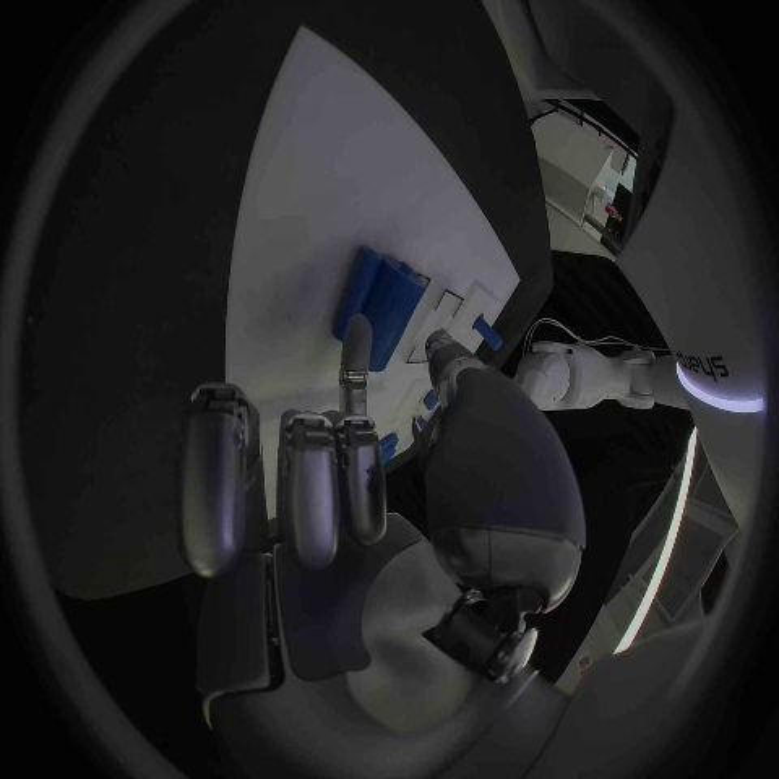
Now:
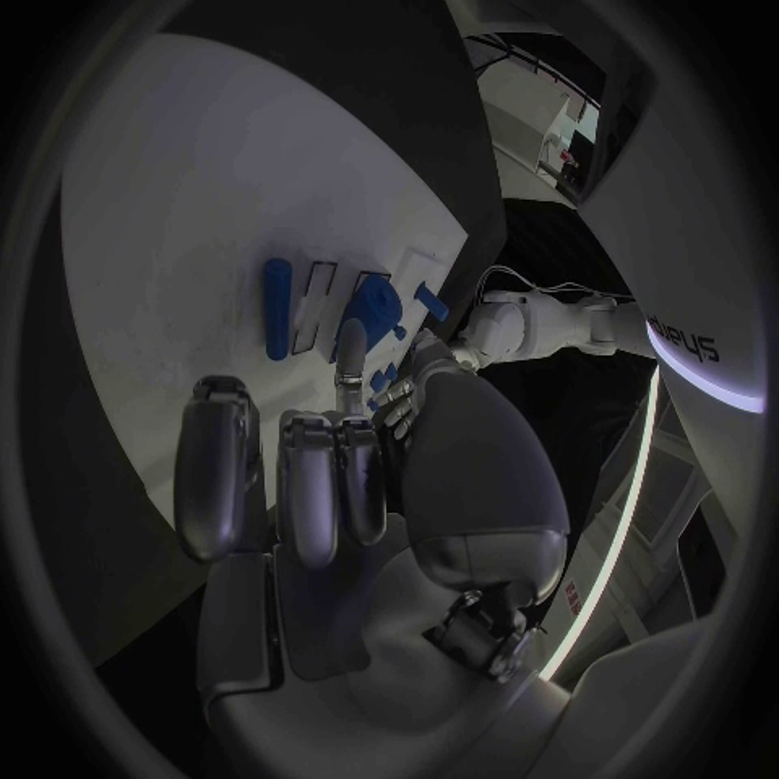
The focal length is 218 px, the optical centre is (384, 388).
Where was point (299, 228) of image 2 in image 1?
[405, 242]
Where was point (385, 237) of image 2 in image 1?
[459, 267]
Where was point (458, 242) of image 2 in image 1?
[511, 284]
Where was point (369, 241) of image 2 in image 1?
[447, 267]
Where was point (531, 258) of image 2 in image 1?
[576, 312]
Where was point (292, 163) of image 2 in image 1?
[409, 193]
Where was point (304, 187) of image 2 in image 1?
[413, 213]
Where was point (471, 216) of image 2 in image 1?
[524, 262]
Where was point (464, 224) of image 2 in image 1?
[517, 267]
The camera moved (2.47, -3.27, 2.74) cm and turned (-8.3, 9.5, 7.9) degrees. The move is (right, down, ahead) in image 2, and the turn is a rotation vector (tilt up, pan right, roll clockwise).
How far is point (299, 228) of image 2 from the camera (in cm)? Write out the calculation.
In image 1: (405, 242)
Lens distortion: too large to triangulate
Depth by eye ~ 9.9 cm
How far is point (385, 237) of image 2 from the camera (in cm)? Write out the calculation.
In image 1: (459, 267)
Lens distortion: too large to triangulate
Depth by eye ~ 15.7 cm
